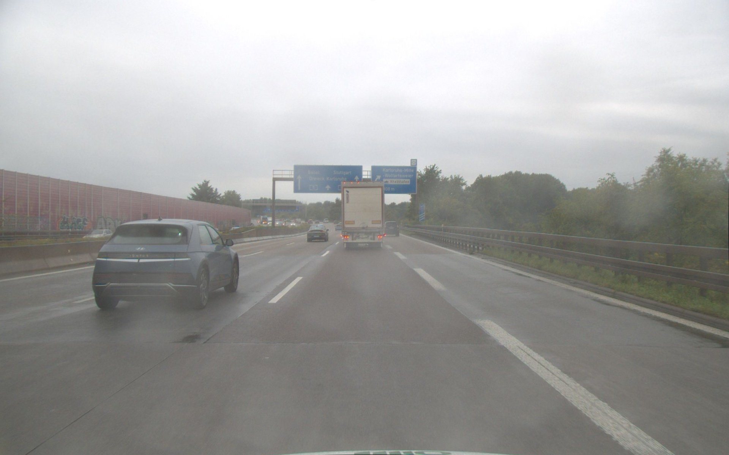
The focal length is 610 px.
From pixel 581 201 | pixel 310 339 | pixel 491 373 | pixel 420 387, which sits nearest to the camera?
pixel 420 387

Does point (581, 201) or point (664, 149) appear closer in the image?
point (581, 201)

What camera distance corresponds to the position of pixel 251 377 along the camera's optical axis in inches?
249

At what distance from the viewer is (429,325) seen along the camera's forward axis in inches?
372

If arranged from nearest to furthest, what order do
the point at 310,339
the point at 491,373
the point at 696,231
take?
1. the point at 491,373
2. the point at 310,339
3. the point at 696,231

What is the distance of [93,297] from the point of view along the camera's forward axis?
8979 mm

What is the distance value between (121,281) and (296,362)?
3.54 metres

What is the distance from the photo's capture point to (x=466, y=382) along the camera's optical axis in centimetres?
601

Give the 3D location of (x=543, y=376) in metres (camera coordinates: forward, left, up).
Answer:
(6.23, -1.76, -1.48)

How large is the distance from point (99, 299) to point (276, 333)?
2640mm

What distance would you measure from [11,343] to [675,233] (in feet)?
66.0

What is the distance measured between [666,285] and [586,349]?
259 inches

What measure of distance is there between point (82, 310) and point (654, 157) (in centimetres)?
3295

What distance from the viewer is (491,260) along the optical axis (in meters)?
25.5

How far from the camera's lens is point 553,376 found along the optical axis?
634cm

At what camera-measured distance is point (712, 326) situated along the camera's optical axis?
9.59m

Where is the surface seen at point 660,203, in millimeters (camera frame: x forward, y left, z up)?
(21513, -10174, 682)

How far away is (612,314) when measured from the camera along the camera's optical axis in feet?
35.8

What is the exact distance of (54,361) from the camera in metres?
8.85

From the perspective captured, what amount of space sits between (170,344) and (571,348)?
5188 mm

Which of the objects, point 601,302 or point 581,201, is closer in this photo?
point 601,302

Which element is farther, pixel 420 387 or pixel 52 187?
pixel 52 187

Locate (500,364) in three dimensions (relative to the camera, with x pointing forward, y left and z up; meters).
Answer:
(6.94, -1.47, -1.52)
